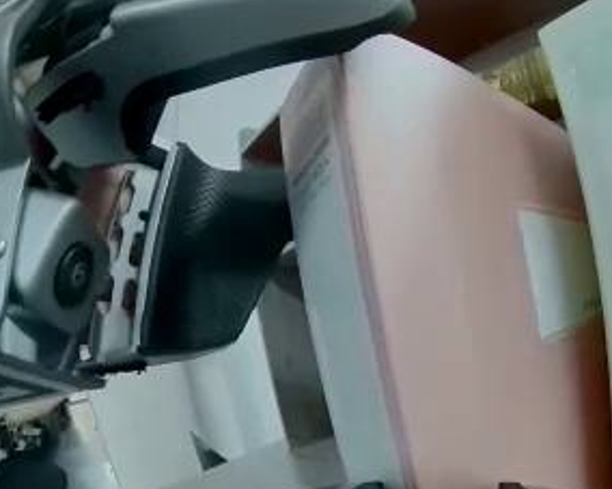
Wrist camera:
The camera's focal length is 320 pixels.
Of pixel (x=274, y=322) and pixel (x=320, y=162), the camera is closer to pixel (x=320, y=162).
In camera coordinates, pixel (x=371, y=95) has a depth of 103 mm.
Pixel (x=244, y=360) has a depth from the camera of 1050 mm.
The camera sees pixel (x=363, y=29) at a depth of 87 mm.
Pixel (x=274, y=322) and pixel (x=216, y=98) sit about 993 mm from each other.
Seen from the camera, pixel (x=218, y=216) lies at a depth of 142 mm.
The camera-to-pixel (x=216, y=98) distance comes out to 1266 mm.
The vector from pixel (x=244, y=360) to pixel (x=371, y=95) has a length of 1056 mm.
